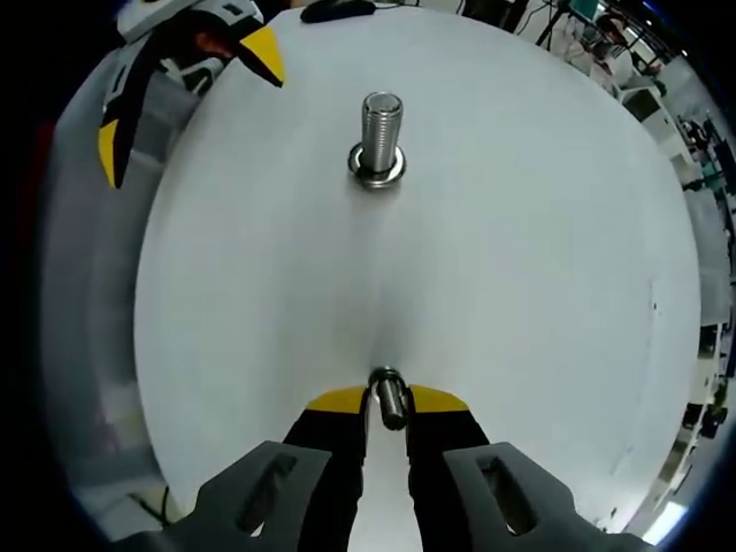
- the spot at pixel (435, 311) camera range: 15 cm
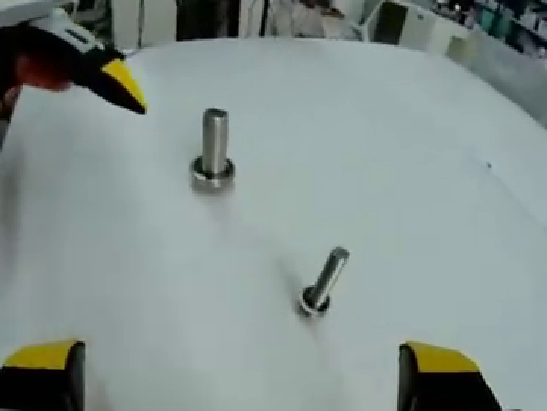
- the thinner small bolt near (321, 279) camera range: 17 cm
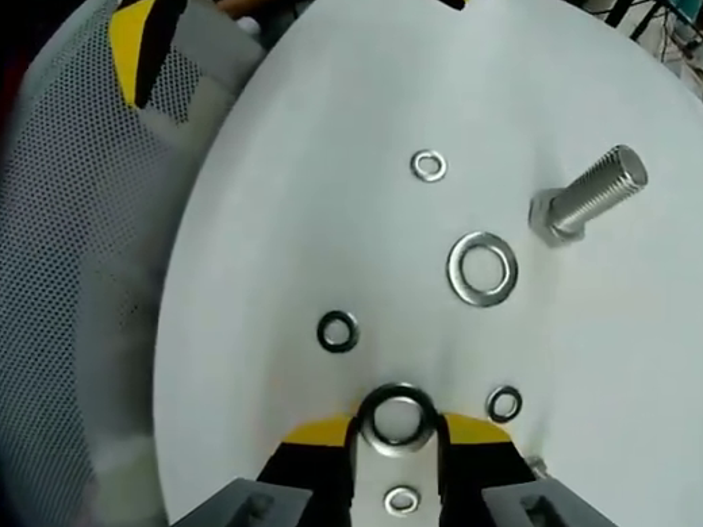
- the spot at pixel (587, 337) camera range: 11 cm
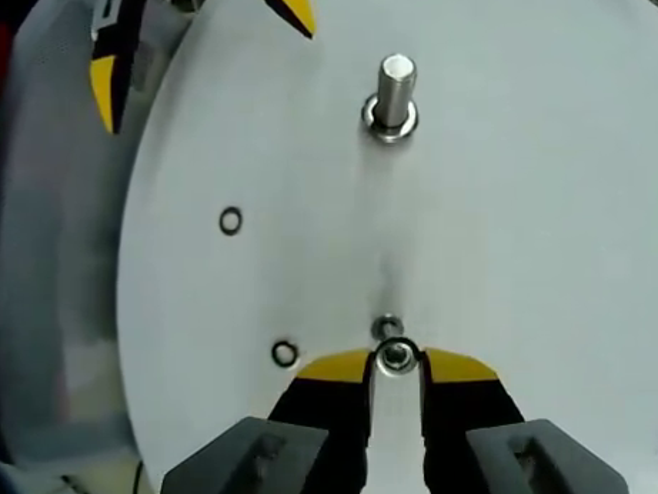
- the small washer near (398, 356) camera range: 13 cm
